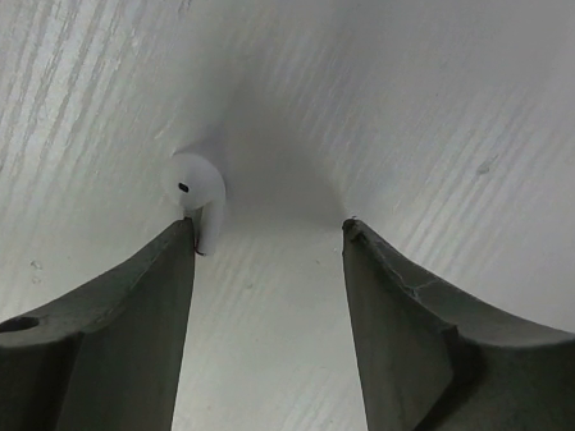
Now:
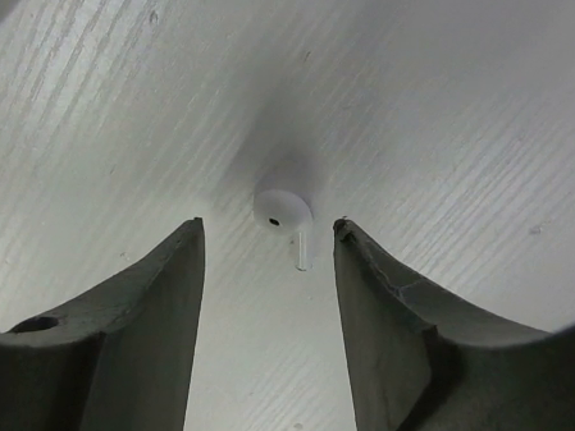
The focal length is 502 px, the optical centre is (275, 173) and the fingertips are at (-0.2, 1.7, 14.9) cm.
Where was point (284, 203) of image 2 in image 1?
[195, 168]
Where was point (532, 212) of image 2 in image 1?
[475, 149]
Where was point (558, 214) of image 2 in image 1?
[504, 146]
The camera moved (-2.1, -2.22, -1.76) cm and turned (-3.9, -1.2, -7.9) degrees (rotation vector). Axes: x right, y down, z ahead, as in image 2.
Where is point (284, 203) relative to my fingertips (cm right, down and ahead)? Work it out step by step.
Same point in image 1: (195, 168)
Lens distortion: small
With the camera's turn undone = (195, 168) rotated by (3.9, 1.2, 7.9) degrees = (209, 124)
Disparity in y = 124 - 203 = -79 px
Pixels from centre = 124 - 173 = -49 px
Depth = (focal length * move down - pixels from centre * move ahead) / disparity = (502 * (-2.22) - (-49) * (-1.76)) / (-79) = (-1114.44 - 86.24) / (-79) = -1200.68 / (-79) = 15.2 cm
Right of the camera = (x - centre x) * depth / focal length = (284 - 275) * 15.2 / 502 = 0.3 cm
Down from the camera = (y - centre y) * depth / focal length = (203 - 173) * 15.2 / 502 = 0.9 cm
From the fingertips = (right, down, depth) - fingertips = (0.3, 0.9, 15.2) - (-0.2, 1.7, 14.9) = (0.5, -0.8, 0.3) cm
Between the fingers? maybe
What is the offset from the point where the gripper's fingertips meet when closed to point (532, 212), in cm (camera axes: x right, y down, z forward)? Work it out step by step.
Same point in image 1: (475, 149)
Lens distortion: small
With the camera's turn undone = (475, 149) rotated by (3.9, 1.2, 7.9) degrees = (492, 143)
Disparity in y = 143 - 212 = -69 px
Pixels from centre = 143 - 173 = -30 px
Depth = (focal length * move down - pixels from centre * move ahead) / disparity = (502 * (-2.22) - (-30) * (-1.76)) / (-69) = (-1114.44 - 52.8) / (-69) = -1167.24 / (-69) = 16.9 cm
Right of the camera = (x - centre x) * depth / focal length = (532 - 275) * 16.9 / 502 = 8.7 cm
Down from the camera = (y - centre y) * depth / focal length = (212 - 173) * 16.9 / 502 = 1.3 cm
From the fingertips = (right, down, depth) - fingertips = (8.7, 1.3, 16.9) - (-0.2, 1.7, 14.9) = (8.9, -0.4, 2.0) cm
Between the fingers? no
